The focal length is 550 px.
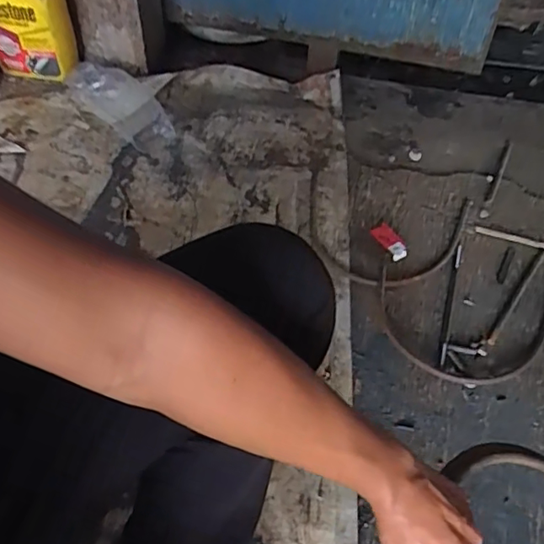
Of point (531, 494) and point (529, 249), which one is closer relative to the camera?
point (531, 494)

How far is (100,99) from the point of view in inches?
51.48

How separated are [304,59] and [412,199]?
0.571 meters

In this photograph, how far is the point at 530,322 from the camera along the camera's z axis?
90.0cm

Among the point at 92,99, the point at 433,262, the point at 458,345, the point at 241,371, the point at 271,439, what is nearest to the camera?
the point at 241,371

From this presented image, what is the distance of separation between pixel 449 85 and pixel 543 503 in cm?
95.7

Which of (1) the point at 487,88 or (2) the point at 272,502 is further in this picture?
(1) the point at 487,88

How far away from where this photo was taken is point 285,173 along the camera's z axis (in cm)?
116.1

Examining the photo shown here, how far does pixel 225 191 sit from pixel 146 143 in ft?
0.819

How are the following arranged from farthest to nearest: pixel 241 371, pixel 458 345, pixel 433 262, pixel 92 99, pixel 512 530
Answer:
1. pixel 92 99
2. pixel 433 262
3. pixel 458 345
4. pixel 512 530
5. pixel 241 371

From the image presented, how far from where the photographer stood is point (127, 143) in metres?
1.263

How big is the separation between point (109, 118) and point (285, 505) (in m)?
0.951

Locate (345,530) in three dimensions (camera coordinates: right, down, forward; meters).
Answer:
(0.096, 0.336, 0.667)

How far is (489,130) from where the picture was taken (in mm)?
1272

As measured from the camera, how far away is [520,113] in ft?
4.359

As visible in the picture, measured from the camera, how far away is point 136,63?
1.447 m

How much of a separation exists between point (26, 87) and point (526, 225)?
3.777ft

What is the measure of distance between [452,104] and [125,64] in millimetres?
788

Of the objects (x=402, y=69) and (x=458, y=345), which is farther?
(x=402, y=69)

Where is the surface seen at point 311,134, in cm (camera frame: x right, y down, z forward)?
(8.8, -29.3, 129.6)

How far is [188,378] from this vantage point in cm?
30.5

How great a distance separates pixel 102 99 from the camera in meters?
1.307

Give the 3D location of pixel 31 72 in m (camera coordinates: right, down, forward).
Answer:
(-0.553, -0.445, 1.370)
